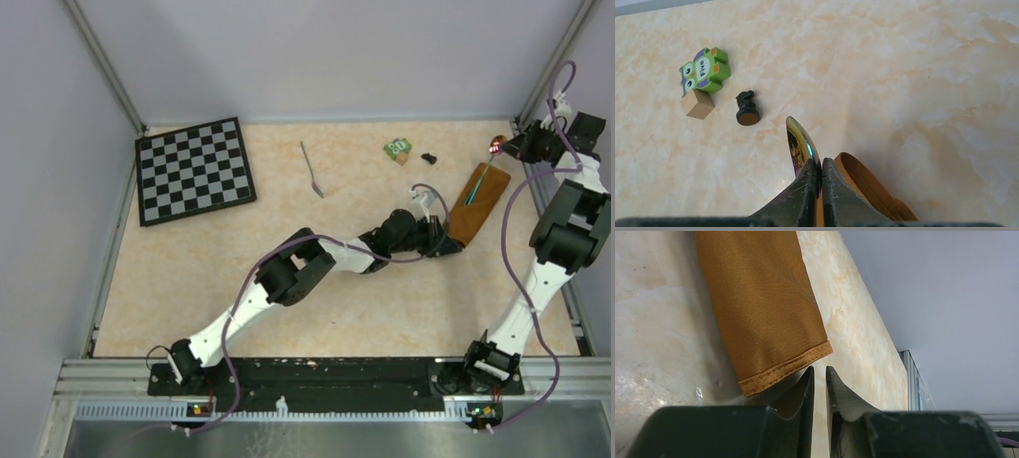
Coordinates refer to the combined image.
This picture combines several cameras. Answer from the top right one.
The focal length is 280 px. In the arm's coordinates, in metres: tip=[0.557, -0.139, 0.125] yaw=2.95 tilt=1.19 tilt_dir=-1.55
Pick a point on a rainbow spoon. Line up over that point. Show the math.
Rainbow spoon: pixel (798, 142)
Spot straight below the gripper: (871, 178)
Gap right in the picture: about -0.009 m
Gap up in the picture: about 0.011 m
Picture right, in the arm's axes = (cos(yaw), sin(yaw)) = (cos(2.95), sin(2.95)) = (-0.982, 0.190)
Picture up, in the arm's axes = (-sin(yaw), cos(yaw)) = (-0.190, -0.982)
Move = gap right * picture right + gap up * picture up = -0.009 * (-0.982, 0.190) + 0.011 * (-0.190, -0.982) = (0.007, -0.013) m
Goal = tip + move = (0.557, -0.139) + (0.007, -0.013) = (0.564, -0.152) m
Length of the move = sqrt(0.007^2 + (-0.013)^2) = 0.015 m
Lined up before moving (within 0.02 m)? 0.015 < 0.02, so yes
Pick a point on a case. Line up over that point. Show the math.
Case: pixel (864, 183)
Spot straight below the gripper: (871, 178)
Gap right in the picture: about -0.003 m
Gap up in the picture: about -0.006 m
Picture right, in the arm's axes = (cos(yaw), sin(yaw)) = (cos(2.95), sin(2.95)) = (-0.982, 0.190)
Picture up, in the arm's axes = (-sin(yaw), cos(yaw)) = (-0.190, -0.982)
Move = gap right * picture right + gap up * picture up = -0.003 * (-0.982, 0.190) + (-0.006) * (-0.190, -0.982) = (0.004, 0.005) m
Goal = tip + move = (0.557, -0.139) + (0.004, 0.005) = (0.561, -0.134) m
Length of the move = sqrt(0.004^2 + 0.005^2) = 0.006 m
Lined up before moving (within 0.02 m)? 0.006 < 0.02, so yes
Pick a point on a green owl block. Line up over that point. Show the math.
Green owl block: pixel (705, 70)
Spot straight below the gripper: (871, 178)
Gap right in the picture: about -0.205 m
Gap up in the picture: about 0.136 m
Picture right, in the arm's axes = (cos(yaw), sin(yaw)) = (cos(2.95), sin(2.95)) = (-0.982, 0.190)
Picture up, in the arm's axes = (-sin(yaw), cos(yaw)) = (-0.190, -0.982)
Move = gap right * picture right + gap up * picture up = -0.205 * (-0.982, 0.190) + 0.136 * (-0.190, -0.982) = (0.175, -0.173) m
Goal = tip + move = (0.557, -0.139) + (0.175, -0.173) = (0.732, -0.312) m
Length of the move = sqrt(0.175^2 + (-0.173)^2) = 0.246 m
Lined up before moving (within 0.02 m)? 0.246 >= 0.02, so no
